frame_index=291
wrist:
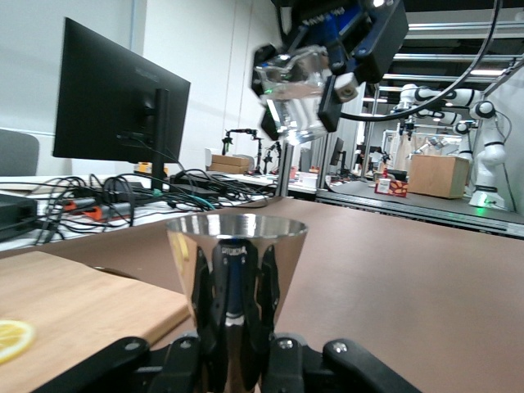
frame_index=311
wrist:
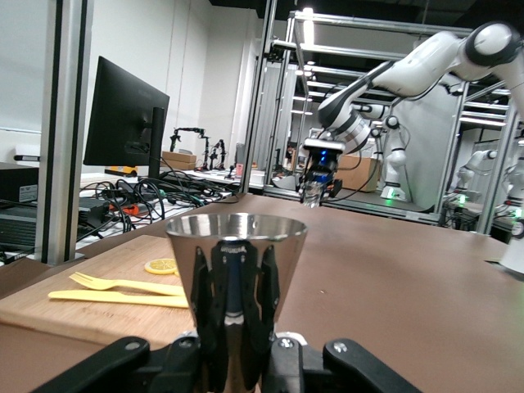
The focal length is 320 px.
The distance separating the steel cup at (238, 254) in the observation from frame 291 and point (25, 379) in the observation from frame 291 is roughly 20.3 cm.
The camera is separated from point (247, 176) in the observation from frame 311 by 163.1 cm.
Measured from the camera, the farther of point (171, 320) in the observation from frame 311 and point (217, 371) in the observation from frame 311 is point (171, 320) in the observation from frame 311.
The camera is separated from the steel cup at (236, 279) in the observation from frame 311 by 9.6 cm.
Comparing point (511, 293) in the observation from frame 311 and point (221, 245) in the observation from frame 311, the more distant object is point (511, 293) in the observation from frame 311.
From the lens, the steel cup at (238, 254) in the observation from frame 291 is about 9.6 cm away.
